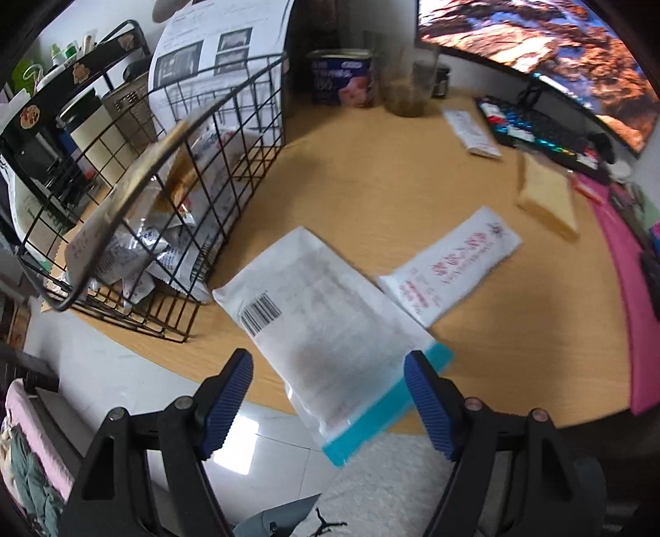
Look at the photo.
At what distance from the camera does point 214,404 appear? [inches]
2.9 in
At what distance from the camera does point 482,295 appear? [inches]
6.8 in
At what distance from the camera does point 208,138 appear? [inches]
6.4 in
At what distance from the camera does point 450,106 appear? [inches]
12.4 in
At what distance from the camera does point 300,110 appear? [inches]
12.5 in
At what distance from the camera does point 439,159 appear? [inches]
9.7 in
